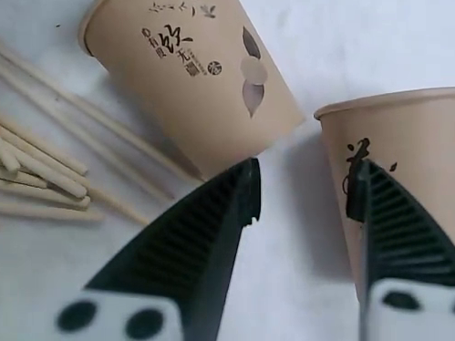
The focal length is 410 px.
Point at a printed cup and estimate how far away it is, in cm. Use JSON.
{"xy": [180, 41], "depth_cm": 15.3}
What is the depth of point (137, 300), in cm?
7.7
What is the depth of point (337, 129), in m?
0.171
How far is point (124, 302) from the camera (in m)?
0.077
